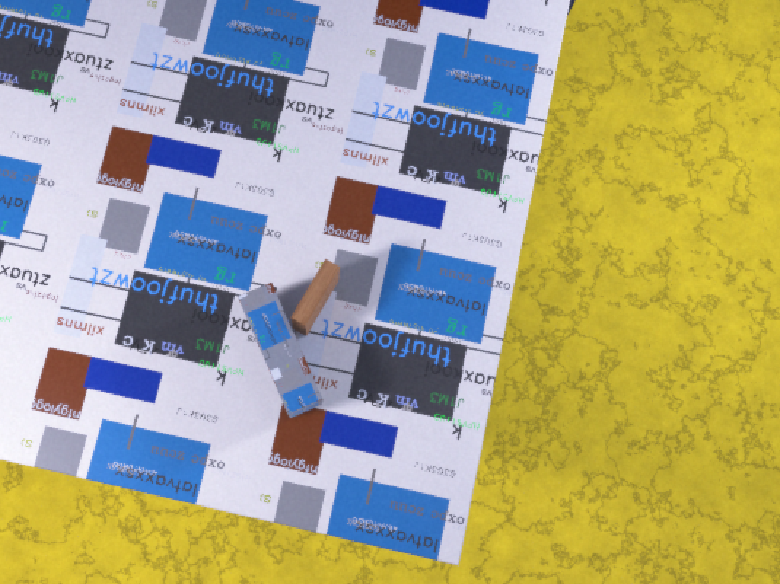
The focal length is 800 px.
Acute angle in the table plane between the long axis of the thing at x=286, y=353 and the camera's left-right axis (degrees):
66
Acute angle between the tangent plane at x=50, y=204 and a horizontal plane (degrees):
0
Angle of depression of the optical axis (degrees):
76
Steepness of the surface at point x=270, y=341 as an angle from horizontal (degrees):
0
